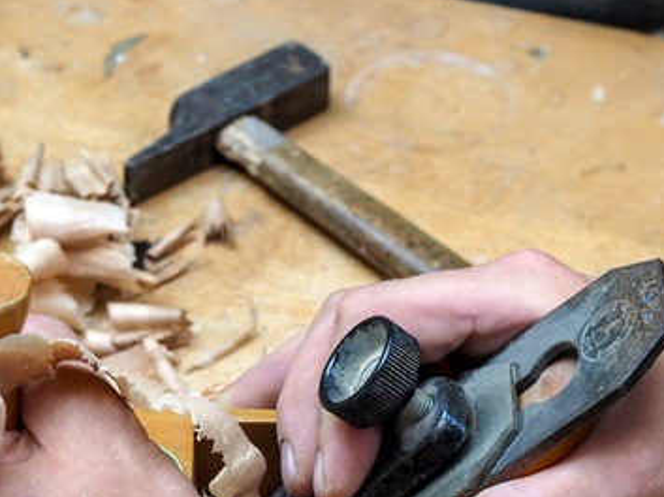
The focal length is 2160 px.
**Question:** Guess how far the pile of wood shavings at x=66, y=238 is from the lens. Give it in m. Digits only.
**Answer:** 0.931

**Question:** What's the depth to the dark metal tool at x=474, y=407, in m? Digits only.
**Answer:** 0.685

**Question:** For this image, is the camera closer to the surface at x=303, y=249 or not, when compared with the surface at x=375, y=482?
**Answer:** no

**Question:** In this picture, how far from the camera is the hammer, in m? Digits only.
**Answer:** 0.983

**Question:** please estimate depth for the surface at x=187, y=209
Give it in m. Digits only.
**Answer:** 0.983

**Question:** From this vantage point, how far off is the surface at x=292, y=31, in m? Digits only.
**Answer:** 1.096

